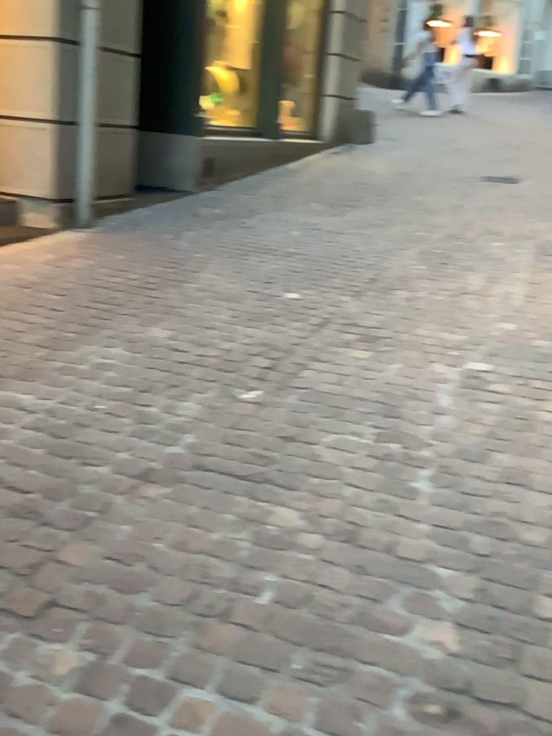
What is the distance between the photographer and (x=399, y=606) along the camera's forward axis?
1.97 m

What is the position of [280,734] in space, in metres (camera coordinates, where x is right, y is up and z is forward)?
(0.01, -0.66, 1.59)

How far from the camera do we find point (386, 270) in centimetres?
488

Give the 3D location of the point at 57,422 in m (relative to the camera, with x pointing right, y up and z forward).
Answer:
(-0.70, -0.17, 2.79)

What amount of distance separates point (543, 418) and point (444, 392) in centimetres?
36

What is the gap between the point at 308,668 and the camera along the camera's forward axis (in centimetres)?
176

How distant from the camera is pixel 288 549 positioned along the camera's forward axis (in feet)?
7.12

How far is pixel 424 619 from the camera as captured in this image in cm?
193

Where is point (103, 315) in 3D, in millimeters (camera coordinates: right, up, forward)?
(-773, 237, 3852)

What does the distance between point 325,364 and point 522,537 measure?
4.32 feet

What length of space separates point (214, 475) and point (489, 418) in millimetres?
1051

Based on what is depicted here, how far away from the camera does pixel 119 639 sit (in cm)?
181

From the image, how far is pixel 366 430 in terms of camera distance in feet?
9.44

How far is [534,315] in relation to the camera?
4192 millimetres

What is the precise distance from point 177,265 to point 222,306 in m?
0.75

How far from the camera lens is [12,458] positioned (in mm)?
2535

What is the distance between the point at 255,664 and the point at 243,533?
504 mm
